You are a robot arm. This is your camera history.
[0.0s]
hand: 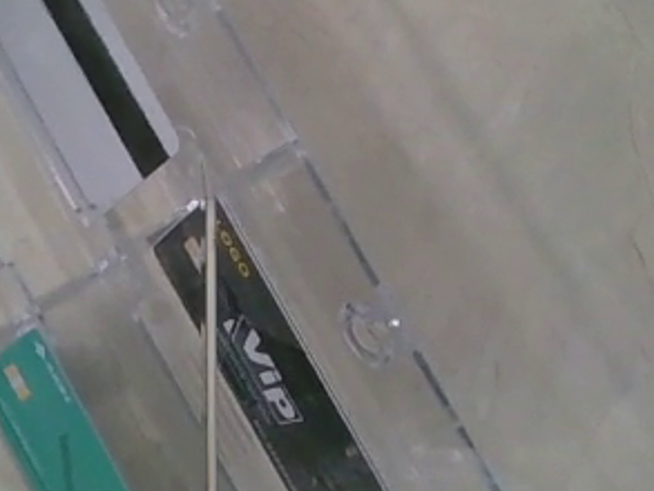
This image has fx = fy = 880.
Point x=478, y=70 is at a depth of 334 millimeters.
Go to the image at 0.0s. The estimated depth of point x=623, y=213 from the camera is 341 millimeters.
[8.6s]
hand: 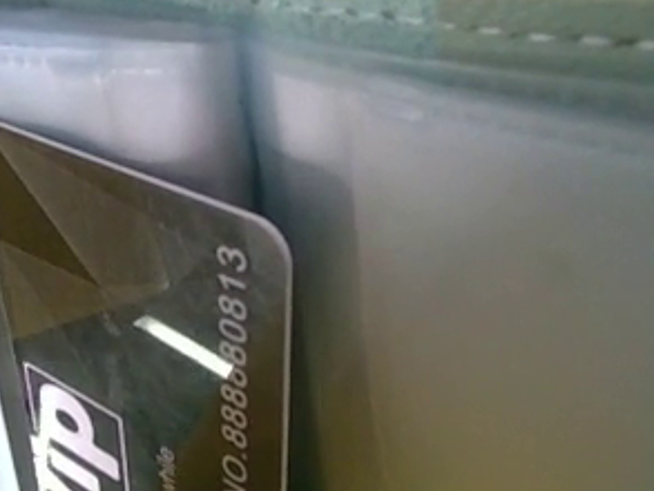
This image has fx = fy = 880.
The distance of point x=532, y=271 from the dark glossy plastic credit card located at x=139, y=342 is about 35 millimeters.
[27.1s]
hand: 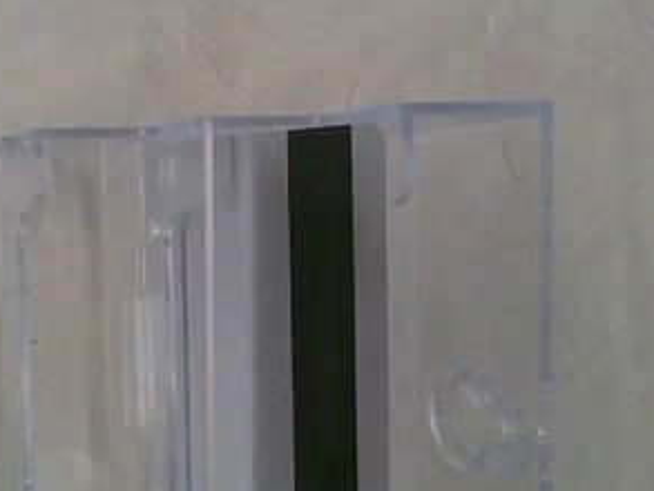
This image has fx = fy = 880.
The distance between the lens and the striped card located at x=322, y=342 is 136 millimeters.
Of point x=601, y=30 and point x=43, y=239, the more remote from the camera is point x=601, y=30.
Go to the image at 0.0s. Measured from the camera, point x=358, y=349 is 311 millimeters away.
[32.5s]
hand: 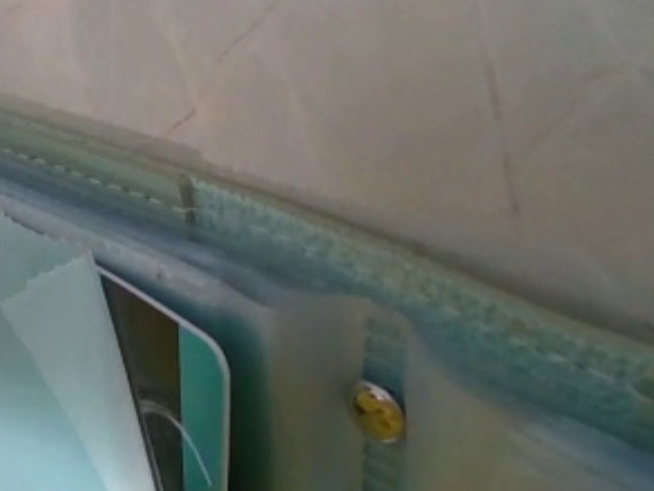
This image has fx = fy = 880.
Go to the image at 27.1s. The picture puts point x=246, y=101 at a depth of 216 millimeters.
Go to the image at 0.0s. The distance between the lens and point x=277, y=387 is 218 millimeters.
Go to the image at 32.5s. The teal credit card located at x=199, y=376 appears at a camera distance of 86 millimeters.
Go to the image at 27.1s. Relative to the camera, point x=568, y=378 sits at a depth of 254 millimeters.
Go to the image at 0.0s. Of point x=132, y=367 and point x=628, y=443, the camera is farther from point x=628, y=443.
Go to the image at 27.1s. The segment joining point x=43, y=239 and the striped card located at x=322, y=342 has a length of 93 millimeters.
